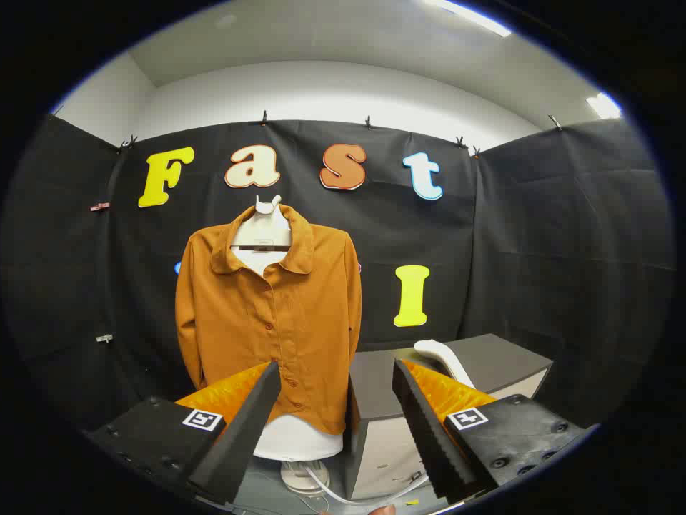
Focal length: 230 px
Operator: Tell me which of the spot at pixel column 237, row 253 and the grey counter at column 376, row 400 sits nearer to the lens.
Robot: grey counter at column 376, row 400
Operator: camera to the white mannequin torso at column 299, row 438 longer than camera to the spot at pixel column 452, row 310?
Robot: no
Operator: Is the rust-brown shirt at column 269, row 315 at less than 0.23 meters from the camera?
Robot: no
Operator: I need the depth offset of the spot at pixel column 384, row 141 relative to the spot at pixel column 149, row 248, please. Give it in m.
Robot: 0.254
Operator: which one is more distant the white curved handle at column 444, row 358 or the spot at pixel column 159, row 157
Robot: spot at pixel column 159, row 157
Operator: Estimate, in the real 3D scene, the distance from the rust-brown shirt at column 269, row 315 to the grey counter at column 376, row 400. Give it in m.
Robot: 0.294
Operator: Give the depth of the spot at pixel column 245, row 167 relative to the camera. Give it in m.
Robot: 0.834
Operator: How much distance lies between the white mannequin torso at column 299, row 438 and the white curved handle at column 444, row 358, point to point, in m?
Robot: 0.429
